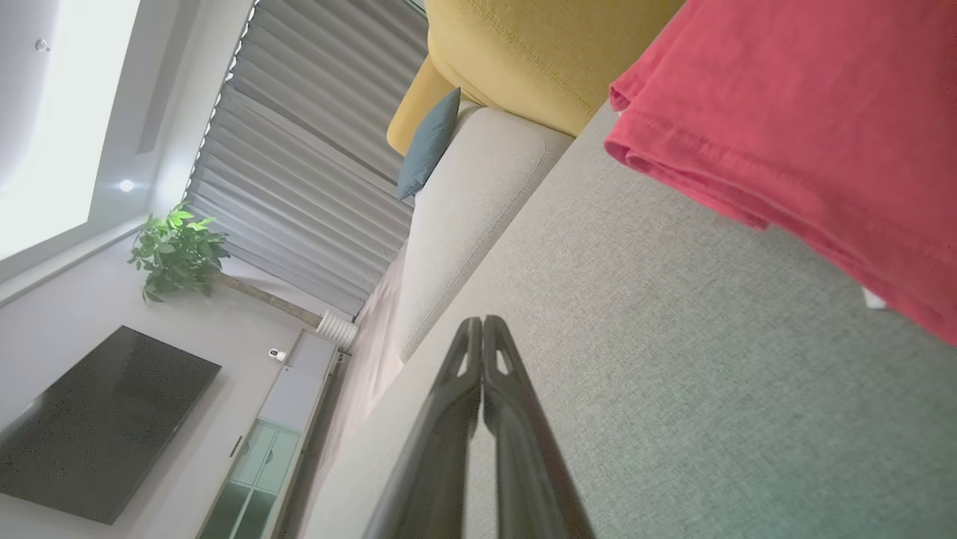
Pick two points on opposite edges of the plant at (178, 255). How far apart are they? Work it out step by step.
Real size ≈ 71.3 cm
Edge pixels: (172, 209), (183, 292)
Size in the image = sqrt((183 - 172)^2 + (292 - 209)^2) = 84 px
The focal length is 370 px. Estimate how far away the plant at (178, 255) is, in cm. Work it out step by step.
Depth = focal length * real size / size in the image = 370 * 71.3 / 84 = 314.1 cm
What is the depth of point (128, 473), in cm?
194.6
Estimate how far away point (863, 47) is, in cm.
10.5
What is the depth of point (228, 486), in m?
2.03
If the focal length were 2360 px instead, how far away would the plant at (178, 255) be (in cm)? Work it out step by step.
Depth = focal length * real size / size in the image = 2360 * 71.3 / 84 = 2003.2 cm
